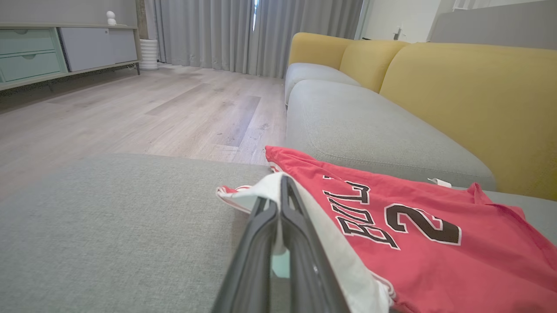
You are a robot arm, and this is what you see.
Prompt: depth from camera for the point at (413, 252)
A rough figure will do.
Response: about 22 cm

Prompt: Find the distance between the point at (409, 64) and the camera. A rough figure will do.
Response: about 116 cm

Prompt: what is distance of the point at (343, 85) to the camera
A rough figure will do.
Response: about 128 cm

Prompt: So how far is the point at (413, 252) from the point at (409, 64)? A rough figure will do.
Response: about 129 cm

